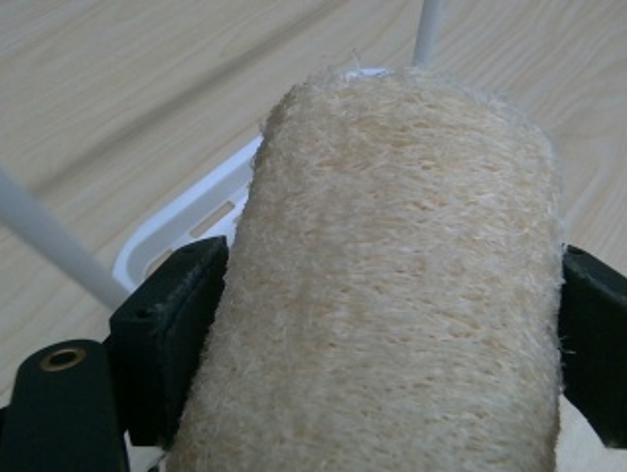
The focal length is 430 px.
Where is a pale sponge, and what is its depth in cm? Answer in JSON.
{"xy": [379, 370], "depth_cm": 5.5}
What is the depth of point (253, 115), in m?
0.21
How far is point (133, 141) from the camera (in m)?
0.20
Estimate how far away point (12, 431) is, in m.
0.05
